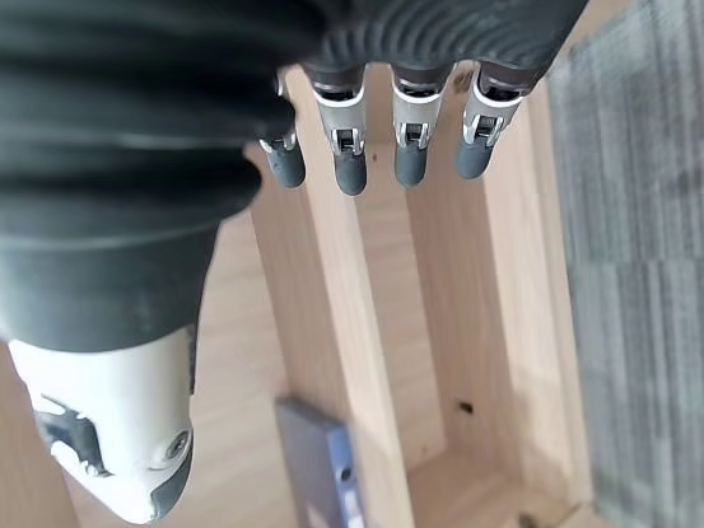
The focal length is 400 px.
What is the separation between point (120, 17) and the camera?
0.038 meters

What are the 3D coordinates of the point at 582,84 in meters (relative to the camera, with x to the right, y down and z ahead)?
(0.372, -0.290, 0.668)

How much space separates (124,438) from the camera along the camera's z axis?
0.193 ft

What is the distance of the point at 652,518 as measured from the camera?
27.23 inches

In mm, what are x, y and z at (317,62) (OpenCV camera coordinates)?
(-7, -40, 80)

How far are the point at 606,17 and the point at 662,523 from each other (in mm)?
816

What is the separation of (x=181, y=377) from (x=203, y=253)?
0.073ft

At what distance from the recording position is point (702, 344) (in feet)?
1.962

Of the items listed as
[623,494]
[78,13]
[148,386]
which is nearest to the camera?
[78,13]

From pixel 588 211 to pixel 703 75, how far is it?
23.0 centimetres

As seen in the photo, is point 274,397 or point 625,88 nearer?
point 625,88

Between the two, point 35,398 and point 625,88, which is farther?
point 625,88

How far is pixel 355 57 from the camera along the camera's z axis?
0.258 feet

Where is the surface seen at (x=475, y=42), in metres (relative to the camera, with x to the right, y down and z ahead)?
(0.023, -0.042, 0.078)

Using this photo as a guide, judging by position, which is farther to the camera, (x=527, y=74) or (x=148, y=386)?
(x=527, y=74)

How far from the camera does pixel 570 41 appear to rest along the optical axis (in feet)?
2.117

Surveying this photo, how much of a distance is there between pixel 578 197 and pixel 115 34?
30.91 inches

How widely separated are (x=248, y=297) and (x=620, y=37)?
73.5 cm

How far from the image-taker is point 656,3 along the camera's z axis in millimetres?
570

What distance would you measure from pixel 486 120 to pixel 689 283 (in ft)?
2.102

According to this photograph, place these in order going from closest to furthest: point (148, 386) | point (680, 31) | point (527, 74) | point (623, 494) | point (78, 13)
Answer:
point (78, 13) < point (148, 386) < point (527, 74) < point (680, 31) < point (623, 494)

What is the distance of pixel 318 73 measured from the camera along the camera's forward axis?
9.6 cm

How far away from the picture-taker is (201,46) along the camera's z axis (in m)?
0.045
